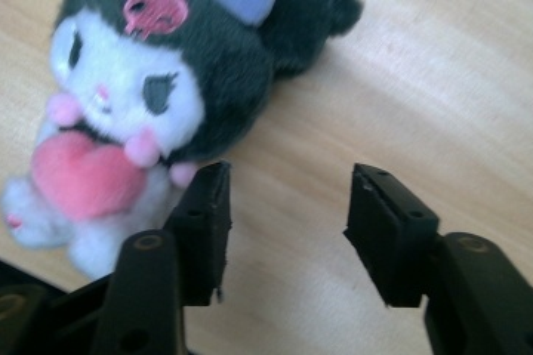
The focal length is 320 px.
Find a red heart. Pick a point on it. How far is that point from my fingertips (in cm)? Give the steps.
Where the fingertips would meet: at (289, 196), depth ≈ 11.2 cm
Red heart: at (89, 181), depth ≈ 9.0 cm
Ahead = object depth - fingertip depth = 9.0 - 11.2 = -2.2 cm
Right of the fingertips ≈ -5.8 cm
Down from the fingertips ≈ -0.5 cm
Distance = √(ahead² + right² + down²) = √((-2.2)² + (-5.8)² + (-0.5)²) = 6.2 cm
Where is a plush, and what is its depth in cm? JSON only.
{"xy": [168, 65], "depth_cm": 8.7}
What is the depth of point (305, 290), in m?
0.148
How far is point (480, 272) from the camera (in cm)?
6.1
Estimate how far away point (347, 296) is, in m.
0.149
